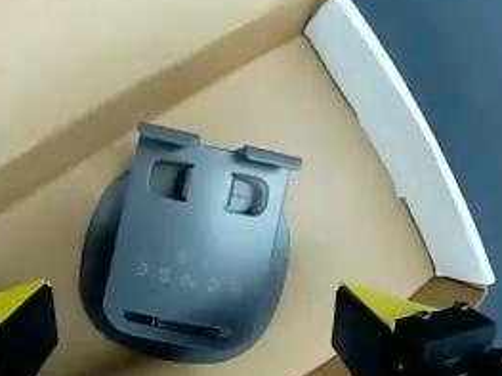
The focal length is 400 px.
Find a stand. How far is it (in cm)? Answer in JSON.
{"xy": [188, 249], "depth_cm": 13.9}
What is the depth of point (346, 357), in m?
0.09
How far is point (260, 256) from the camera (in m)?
0.14
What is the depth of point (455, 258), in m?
0.14
